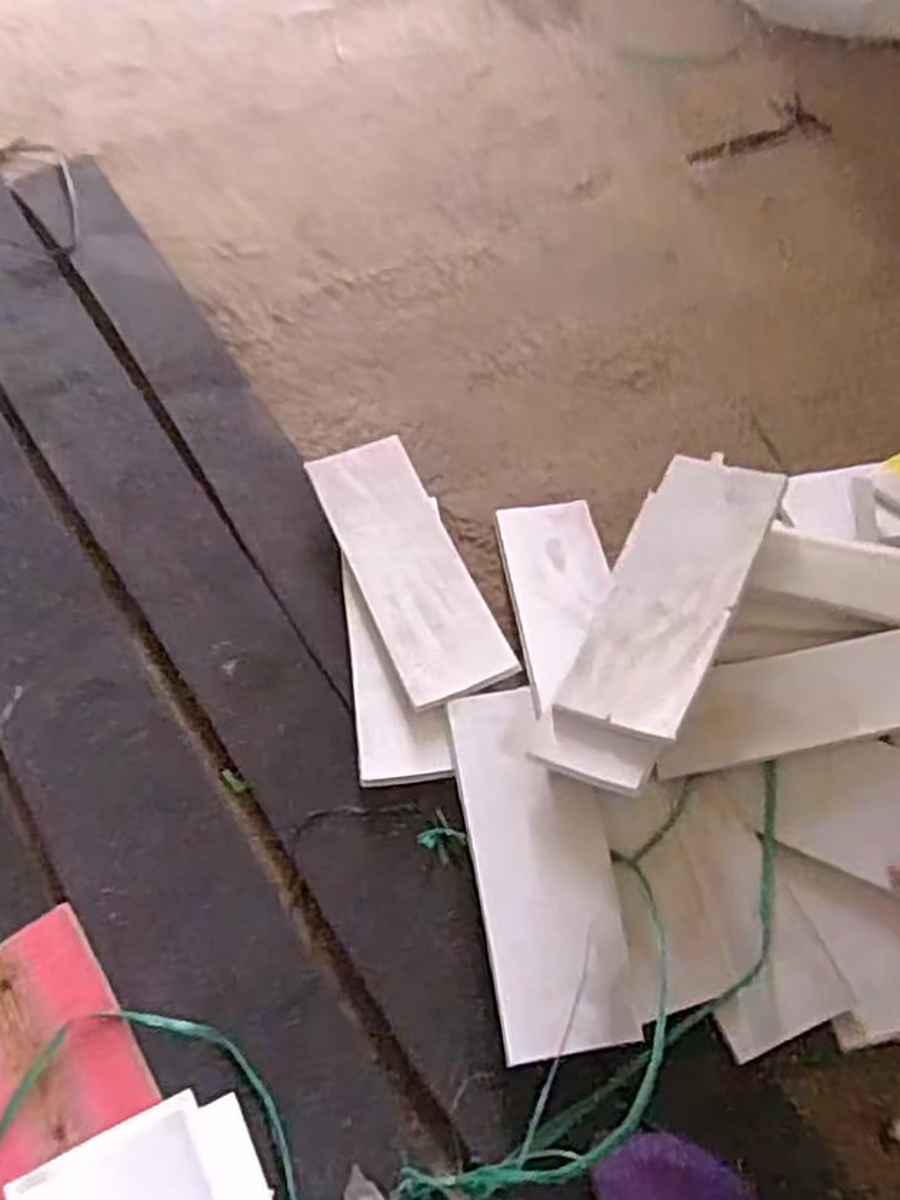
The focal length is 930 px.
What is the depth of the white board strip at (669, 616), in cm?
80.0
